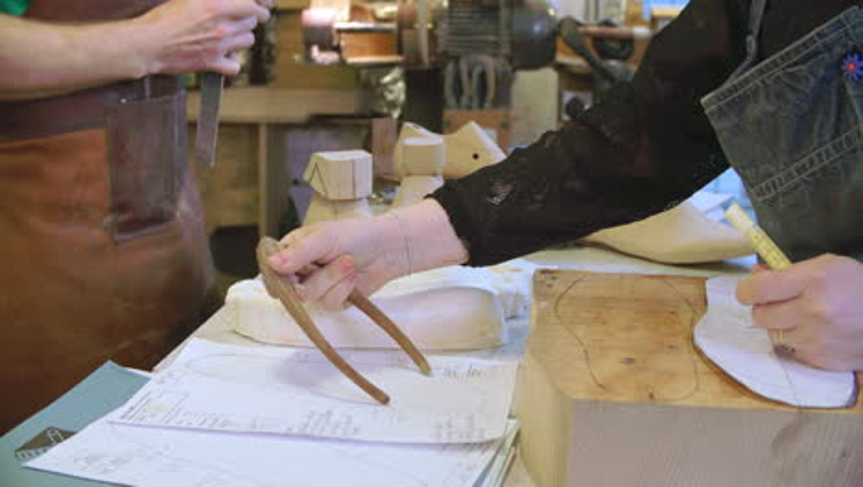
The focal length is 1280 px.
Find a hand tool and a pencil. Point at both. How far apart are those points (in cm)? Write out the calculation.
Hand tool: pixel (316, 334), depth: about 124.4 cm
Pencil: pixel (758, 242), depth: about 129.6 cm
Gap across the image: about 45.2 cm
Depth gap = 129.6 - 124.4 = 5.2 cm
Straight-line distance = sqrt(gap across the image^2 + depth gap^2) = sqrt(45.2^2 + 5.2^2) = 45.5 cm
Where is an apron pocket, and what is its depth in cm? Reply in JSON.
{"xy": [144, 163], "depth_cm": 157.6}
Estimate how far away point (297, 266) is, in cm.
126.4
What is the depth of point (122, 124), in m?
1.546
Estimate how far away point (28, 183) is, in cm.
150.8
